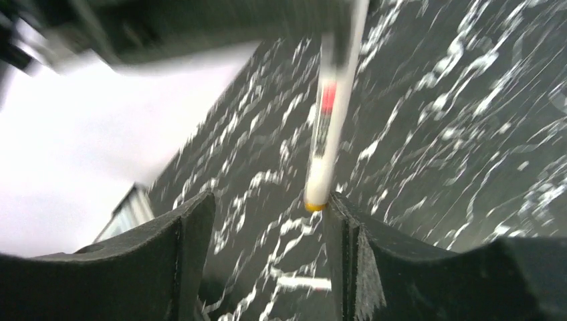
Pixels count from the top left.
Which is further off, the spot at pixel x=83, y=154 or the spot at pixel x=415, y=235? Format: JSON
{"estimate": "spot at pixel x=83, y=154"}
Camera distance of the spot at pixel x=245, y=261? Report lengths in metres. No need to be exact. Format: JSON
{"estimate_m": 0.44}
Measure how far the spot at pixel x=245, y=261 and the spot at pixel x=42, y=247 are from each other. Report lengths in metres. No need to be exact. Format: JSON
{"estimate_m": 0.51}
From the camera, how far is the spot at pixel x=136, y=215? Report lengths in metres. No need to be exact. Format: JSON
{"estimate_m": 0.65}
Between the spot at pixel x=42, y=247 and the spot at pixel x=509, y=121, which is nearer the lens? Format: JSON
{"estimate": "spot at pixel x=509, y=121"}
Let me know the depth of the spot at pixel x=93, y=108. Report lengths in metres. No need to be exact. Format: JSON
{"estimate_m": 0.55}
